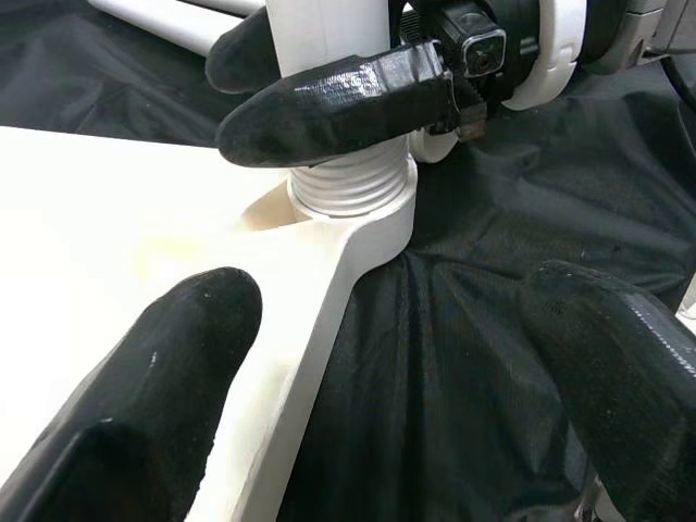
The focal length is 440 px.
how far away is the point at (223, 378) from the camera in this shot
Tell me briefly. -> 7.7 cm, roughly.
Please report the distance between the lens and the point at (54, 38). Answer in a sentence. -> Its depth is about 35.6 cm.
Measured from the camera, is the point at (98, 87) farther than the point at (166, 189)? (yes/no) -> yes
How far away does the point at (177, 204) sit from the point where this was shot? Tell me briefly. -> 20.5 cm.
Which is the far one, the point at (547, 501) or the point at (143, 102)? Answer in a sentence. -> The point at (143, 102) sits farther back.
